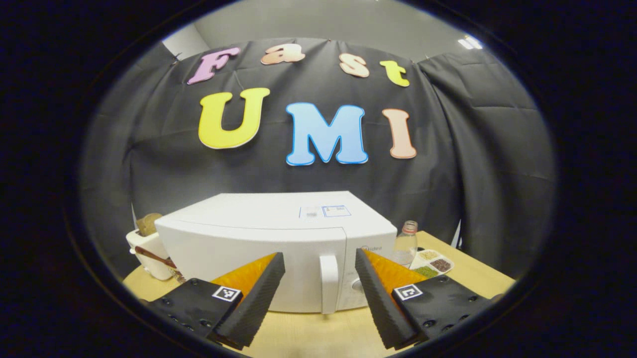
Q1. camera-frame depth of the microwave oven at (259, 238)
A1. about 7.1 in

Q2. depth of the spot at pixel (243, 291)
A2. about 2.7 in

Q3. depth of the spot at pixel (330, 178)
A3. about 26.5 in

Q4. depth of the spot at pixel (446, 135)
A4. about 28.6 in

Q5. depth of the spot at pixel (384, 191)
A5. about 27.3 in

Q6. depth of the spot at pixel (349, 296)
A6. about 8.3 in

